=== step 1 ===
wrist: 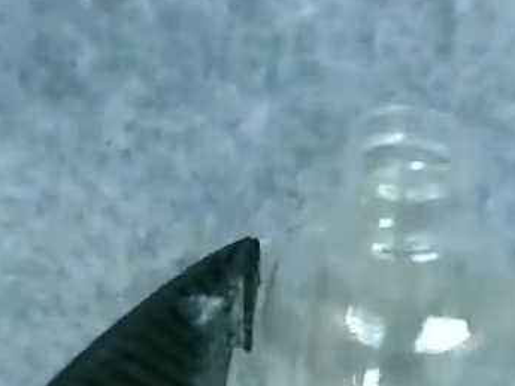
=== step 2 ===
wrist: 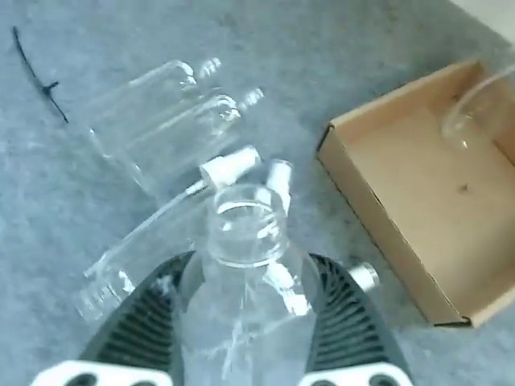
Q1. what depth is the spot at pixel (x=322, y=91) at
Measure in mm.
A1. It's about 313 millimetres away.

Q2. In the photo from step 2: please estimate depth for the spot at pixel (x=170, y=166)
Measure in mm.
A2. I'd say 269 millimetres.

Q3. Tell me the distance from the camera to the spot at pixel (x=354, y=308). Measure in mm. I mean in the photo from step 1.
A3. Maybe 125 millimetres.

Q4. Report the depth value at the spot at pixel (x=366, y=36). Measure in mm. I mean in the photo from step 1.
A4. About 104 millimetres.

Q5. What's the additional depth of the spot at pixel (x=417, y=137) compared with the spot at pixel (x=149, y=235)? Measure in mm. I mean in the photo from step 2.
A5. 56 millimetres.

